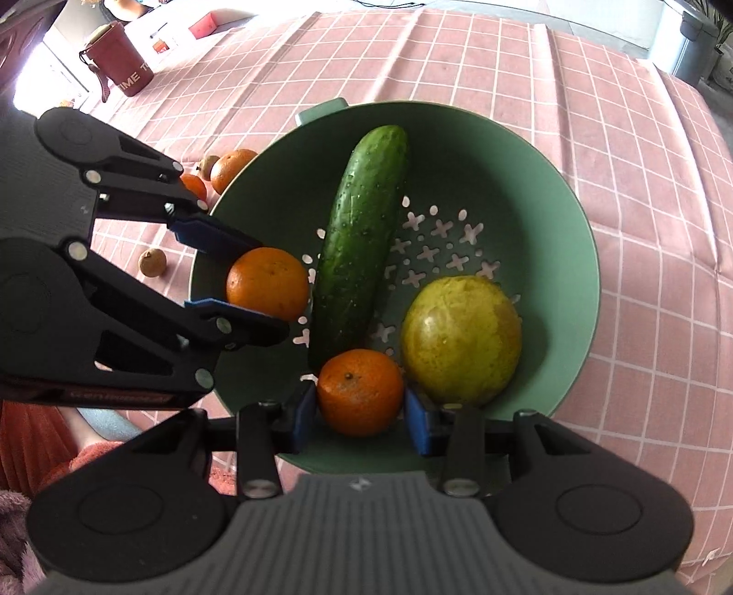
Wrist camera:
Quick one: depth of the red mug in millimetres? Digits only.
371
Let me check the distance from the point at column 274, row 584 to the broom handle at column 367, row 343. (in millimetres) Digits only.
no broom handle in view
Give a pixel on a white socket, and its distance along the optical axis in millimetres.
not in this picture
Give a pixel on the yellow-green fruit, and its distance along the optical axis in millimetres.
column 461, row 339, 146 mm
